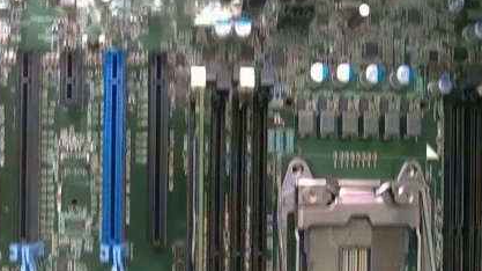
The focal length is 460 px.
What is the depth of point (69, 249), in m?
0.220
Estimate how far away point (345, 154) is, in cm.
22.2
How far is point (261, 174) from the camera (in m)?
0.220
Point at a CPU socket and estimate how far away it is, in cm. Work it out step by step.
Position in the image: (353, 262)
Endpoints: (276, 267), (433, 265)
Size in pixels = √((433 - 276)² + (267 - 265)²) = 157 px
True size ≈ 7.8 cm
Distance from the camera = focal length × true size / size in pixels = 460 × 7.8 / 157 = 22.9 cm
